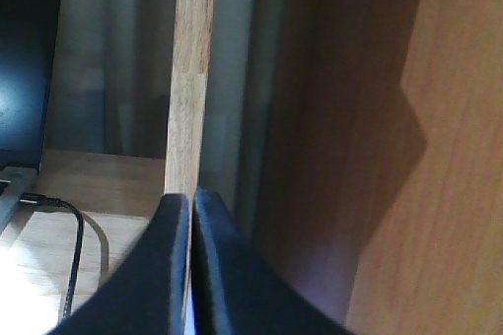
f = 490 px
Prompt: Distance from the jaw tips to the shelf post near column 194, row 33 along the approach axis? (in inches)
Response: 5.0 inches

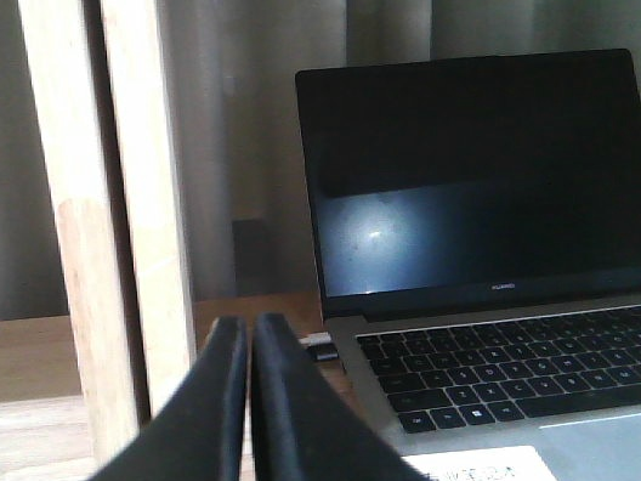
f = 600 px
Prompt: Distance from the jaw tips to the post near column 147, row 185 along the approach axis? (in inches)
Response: 4.1 inches

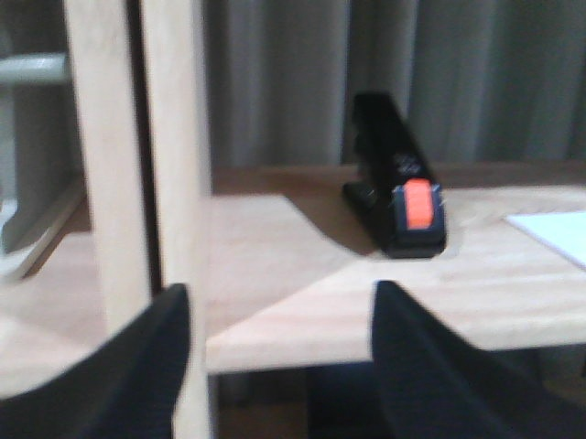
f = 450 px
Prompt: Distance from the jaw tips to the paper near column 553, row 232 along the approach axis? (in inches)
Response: 8.2 inches

